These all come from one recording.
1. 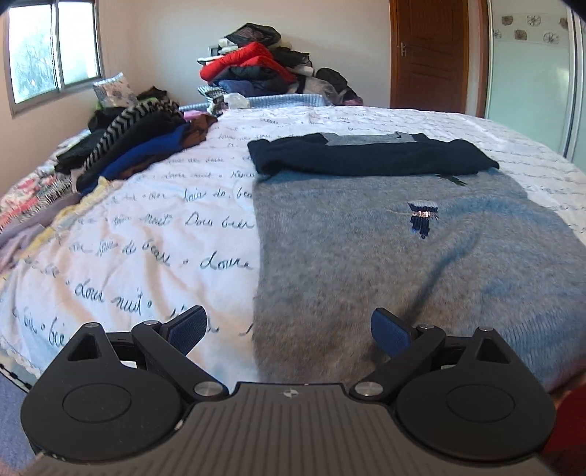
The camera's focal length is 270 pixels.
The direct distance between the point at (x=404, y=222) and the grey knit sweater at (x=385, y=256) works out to 6.3cm.
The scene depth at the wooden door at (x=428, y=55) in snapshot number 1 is 195.8cm.
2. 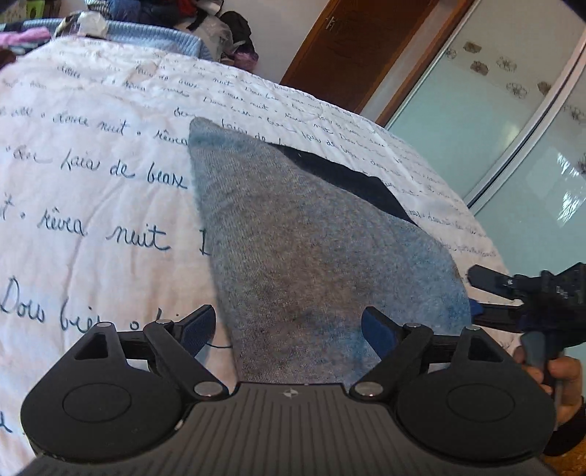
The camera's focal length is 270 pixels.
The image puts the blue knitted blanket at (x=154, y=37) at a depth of 59.7cm.
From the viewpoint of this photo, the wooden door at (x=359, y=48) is 199.7cm away.
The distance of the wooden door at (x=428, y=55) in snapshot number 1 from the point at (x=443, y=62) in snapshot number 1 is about 19.2cm.
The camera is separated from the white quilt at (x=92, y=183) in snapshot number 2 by 15.6cm.
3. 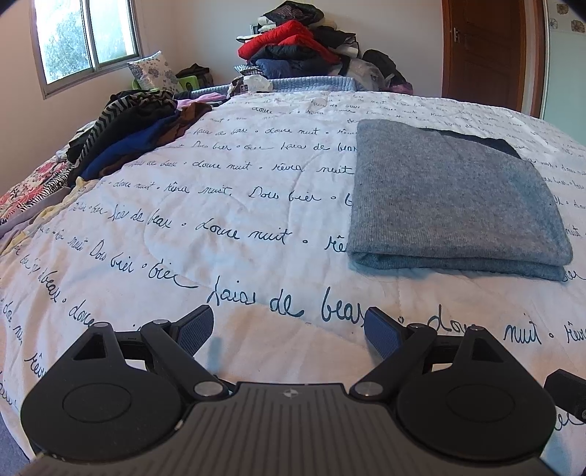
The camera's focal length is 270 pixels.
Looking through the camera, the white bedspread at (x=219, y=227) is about 23.0cm away.
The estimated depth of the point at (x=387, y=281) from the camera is 16.8cm.
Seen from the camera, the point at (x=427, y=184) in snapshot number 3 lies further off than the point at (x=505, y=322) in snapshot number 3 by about 7.5cm.
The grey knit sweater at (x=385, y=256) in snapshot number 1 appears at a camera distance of 22.0cm.
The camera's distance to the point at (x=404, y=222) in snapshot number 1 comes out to 26.1cm.
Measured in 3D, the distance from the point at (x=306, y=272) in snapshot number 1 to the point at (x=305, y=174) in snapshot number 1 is 20.2cm.
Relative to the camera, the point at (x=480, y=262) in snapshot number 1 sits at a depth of 20.1cm.
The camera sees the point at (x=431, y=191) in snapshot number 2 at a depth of 53.5cm.
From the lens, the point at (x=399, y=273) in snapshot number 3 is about 17.1cm away.
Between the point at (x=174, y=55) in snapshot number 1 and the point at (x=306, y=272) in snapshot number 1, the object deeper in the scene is the point at (x=174, y=55) in snapshot number 1.
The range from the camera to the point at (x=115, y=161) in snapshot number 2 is 17.8cm.
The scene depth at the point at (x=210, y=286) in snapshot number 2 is 15.5cm.
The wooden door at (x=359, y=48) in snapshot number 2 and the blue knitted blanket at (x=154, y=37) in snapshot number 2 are 212.5cm apart.
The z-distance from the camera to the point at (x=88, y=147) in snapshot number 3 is 45.9cm.
